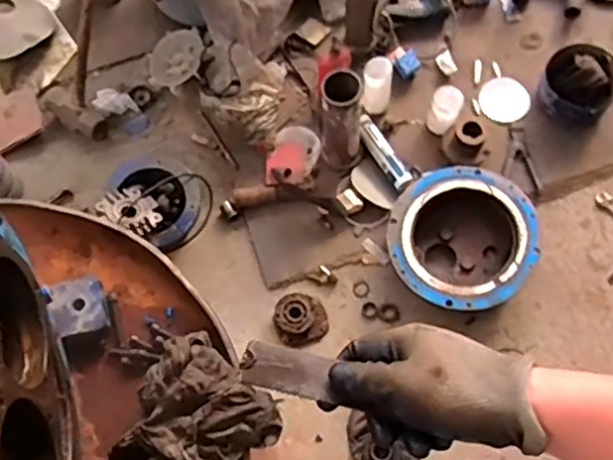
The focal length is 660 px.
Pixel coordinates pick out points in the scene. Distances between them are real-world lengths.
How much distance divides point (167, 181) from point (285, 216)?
0.33 meters

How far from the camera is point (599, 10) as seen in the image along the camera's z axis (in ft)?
7.18

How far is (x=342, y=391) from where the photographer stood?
473mm

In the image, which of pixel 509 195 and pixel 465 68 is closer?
pixel 509 195

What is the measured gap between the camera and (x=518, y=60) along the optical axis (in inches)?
81.20

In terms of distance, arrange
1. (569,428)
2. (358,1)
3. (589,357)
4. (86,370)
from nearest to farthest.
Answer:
(569,428) → (86,370) → (589,357) → (358,1)

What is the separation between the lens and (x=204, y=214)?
1.80 metres

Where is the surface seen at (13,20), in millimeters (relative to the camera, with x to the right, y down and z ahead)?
(-891, -623, 2111)

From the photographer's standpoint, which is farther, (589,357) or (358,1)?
(358,1)

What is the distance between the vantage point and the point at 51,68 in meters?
2.06

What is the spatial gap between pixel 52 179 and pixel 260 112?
603 mm

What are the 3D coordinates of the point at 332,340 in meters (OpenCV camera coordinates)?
(0.066, 0.284, 1.653)

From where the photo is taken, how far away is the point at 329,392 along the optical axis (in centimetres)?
48.2

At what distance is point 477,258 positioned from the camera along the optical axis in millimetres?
1713

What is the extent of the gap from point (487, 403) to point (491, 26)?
6.412 ft

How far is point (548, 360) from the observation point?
165.3 centimetres

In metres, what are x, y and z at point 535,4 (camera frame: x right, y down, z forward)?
(0.711, -0.687, 2.187)

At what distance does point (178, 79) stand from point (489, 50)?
937 millimetres

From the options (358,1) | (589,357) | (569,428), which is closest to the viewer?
(569,428)

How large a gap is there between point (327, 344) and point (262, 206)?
1.383 ft

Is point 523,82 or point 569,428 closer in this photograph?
point 569,428

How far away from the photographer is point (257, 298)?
1706 millimetres

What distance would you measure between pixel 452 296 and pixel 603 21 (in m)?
1.14
